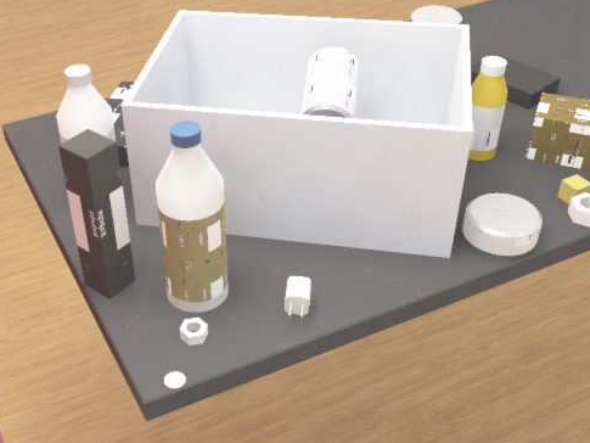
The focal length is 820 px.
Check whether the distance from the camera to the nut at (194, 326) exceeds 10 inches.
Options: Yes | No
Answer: Yes
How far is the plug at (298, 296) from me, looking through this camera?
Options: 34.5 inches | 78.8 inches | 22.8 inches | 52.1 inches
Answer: 34.5 inches
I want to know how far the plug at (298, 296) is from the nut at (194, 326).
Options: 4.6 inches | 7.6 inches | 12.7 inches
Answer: 4.6 inches
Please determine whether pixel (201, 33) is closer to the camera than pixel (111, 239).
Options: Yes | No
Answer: No
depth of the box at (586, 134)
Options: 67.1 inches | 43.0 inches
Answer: 43.0 inches
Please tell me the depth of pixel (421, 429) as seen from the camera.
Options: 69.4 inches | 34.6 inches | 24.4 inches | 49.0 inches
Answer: 69.4 inches
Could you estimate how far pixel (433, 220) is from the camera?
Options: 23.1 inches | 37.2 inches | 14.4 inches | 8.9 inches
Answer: 37.2 inches
